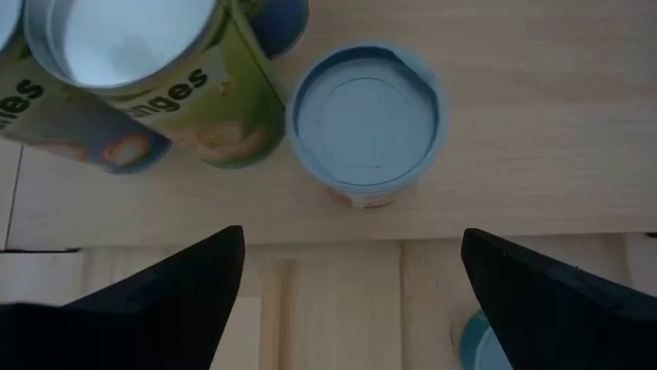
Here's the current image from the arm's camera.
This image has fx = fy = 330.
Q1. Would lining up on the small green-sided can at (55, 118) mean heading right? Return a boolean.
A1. false

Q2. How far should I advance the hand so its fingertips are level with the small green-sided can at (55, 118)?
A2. approximately 4.3 centimetres

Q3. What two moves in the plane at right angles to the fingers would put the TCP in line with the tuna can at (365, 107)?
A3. 0.5 centimetres to the right; 3.9 centimetres up

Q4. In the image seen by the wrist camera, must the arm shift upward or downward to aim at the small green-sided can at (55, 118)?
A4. up

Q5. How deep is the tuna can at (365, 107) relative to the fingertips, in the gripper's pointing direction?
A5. approximately 4.7 centimetres

